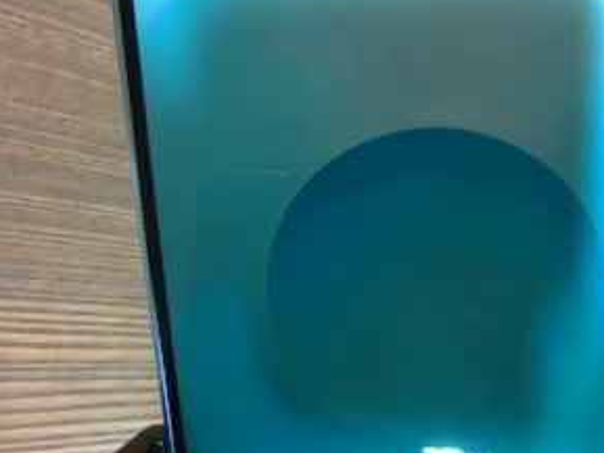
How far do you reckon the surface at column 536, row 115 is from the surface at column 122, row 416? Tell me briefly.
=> Roughly 314 millimeters in a straight line.
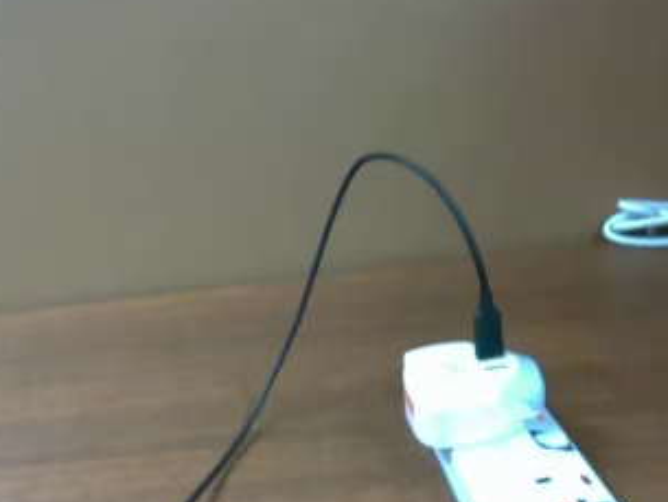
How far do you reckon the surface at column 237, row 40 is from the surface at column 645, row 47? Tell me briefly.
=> Roughly 326 millimeters in a straight line.
